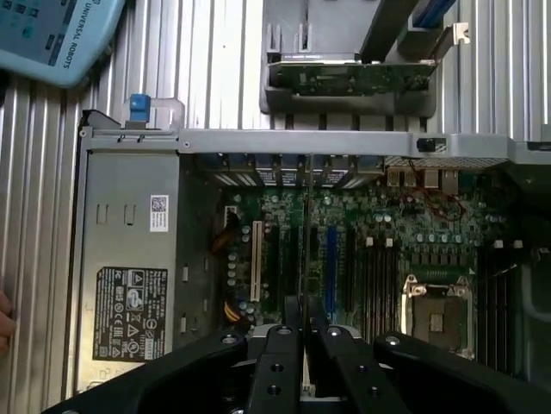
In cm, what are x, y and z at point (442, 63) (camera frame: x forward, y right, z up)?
(40.4, 20.1, 17.7)

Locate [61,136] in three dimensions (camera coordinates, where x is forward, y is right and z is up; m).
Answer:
(0.417, -0.265, 0.092)

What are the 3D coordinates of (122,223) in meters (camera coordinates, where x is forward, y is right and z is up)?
(0.236, -0.107, -0.009)

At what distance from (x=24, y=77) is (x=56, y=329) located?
0.318 metres

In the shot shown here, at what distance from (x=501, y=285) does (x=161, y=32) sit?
1.627ft

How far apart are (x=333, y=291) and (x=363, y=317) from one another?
45 mm

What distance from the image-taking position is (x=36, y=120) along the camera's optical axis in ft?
1.377

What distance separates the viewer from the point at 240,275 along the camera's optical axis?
376 mm

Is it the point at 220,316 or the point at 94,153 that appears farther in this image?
the point at 220,316

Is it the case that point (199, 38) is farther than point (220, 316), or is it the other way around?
point (199, 38)

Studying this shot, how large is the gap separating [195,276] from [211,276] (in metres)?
0.063

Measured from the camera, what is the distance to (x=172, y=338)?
23.2cm

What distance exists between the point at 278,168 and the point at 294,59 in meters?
0.127

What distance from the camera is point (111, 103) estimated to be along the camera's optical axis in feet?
1.361

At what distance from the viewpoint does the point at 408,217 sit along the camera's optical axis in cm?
37.5

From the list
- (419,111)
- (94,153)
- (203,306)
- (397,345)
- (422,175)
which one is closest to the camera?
(397,345)

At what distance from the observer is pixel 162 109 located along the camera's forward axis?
26.7 centimetres

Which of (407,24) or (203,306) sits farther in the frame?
(407,24)

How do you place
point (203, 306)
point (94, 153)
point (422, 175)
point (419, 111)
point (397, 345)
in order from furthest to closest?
1. point (419, 111)
2. point (422, 175)
3. point (203, 306)
4. point (94, 153)
5. point (397, 345)

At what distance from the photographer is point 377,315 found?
1.206 feet

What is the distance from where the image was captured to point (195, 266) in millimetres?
287

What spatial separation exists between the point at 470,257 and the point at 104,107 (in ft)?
1.521

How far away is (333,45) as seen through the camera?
39.9cm
